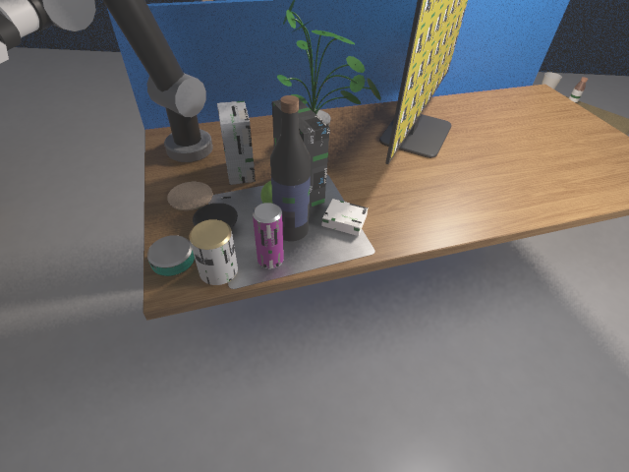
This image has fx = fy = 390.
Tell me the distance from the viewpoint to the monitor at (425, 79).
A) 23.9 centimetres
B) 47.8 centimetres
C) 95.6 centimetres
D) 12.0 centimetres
C
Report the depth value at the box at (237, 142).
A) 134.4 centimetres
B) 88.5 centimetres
B
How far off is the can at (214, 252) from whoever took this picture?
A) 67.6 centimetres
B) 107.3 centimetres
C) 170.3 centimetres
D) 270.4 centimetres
A
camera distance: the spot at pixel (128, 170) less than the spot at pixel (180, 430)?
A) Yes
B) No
B
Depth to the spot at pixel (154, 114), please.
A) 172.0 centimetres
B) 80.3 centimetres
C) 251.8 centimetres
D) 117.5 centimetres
D
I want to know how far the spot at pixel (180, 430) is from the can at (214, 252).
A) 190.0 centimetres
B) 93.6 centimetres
B
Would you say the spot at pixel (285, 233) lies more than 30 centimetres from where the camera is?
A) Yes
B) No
A
